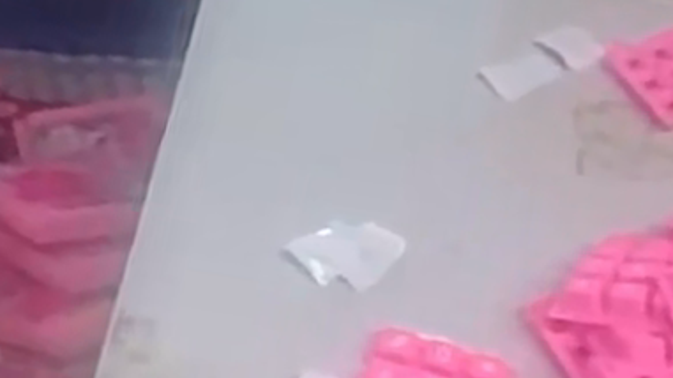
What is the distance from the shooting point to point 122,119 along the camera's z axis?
121.9 cm

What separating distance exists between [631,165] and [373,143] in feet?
0.340

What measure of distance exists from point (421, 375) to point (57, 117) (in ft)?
2.849

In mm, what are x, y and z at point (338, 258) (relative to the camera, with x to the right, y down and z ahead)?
(1, 25, 459)

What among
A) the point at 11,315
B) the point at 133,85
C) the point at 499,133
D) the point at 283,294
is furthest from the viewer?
the point at 133,85

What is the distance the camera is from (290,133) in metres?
0.527

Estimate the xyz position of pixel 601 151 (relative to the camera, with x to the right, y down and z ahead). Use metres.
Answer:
(0.105, -0.015, 0.499)

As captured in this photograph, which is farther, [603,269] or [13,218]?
[13,218]

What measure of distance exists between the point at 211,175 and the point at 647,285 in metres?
0.184

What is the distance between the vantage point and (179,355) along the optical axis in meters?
0.432

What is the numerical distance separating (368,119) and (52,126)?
744mm

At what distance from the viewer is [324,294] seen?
0.451 meters

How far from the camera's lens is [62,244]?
101.6 centimetres

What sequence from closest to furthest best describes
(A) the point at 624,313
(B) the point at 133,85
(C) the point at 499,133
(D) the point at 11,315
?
(A) the point at 624,313 → (C) the point at 499,133 → (D) the point at 11,315 → (B) the point at 133,85

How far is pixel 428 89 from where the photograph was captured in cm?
53.7

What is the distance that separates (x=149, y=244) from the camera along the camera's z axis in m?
0.475

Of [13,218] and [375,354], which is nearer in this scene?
[375,354]

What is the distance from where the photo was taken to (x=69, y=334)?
1005 mm

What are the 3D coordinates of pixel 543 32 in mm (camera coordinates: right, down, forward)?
(90, -68, 550)

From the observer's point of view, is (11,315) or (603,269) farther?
(11,315)

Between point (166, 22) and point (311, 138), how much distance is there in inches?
28.34

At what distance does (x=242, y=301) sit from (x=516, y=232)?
0.343 ft

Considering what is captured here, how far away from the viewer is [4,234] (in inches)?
40.65
